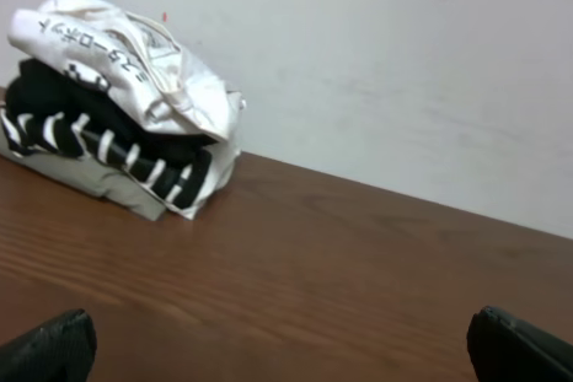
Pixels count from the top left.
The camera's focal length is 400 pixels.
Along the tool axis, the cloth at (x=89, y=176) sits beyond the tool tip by 0.305 metres.
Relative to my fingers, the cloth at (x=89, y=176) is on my left.
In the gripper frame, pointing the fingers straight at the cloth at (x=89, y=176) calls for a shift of 0.203 metres to the left and 0.099 metres down.
